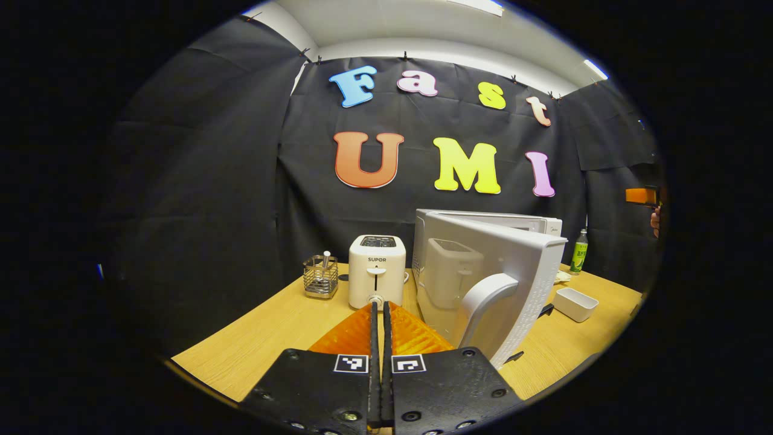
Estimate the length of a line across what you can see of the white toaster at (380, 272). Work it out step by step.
True size ≈ 11.3 cm
Edge pixels: (349, 271), (404, 273)
Size in pixels = √((404 − 349)² + (273 − 271)²) = 55 px
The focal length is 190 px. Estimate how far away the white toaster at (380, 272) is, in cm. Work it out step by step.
Depth = focal length × true size / size in pixels = 190 × 11.3 / 55 = 39.0 cm
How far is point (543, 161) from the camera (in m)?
0.75
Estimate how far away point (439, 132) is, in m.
0.80
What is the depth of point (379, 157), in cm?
79.5
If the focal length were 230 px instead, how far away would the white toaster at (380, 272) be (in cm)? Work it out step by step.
Depth = focal length × true size / size in pixels = 230 × 11.3 / 55 = 47.3 cm
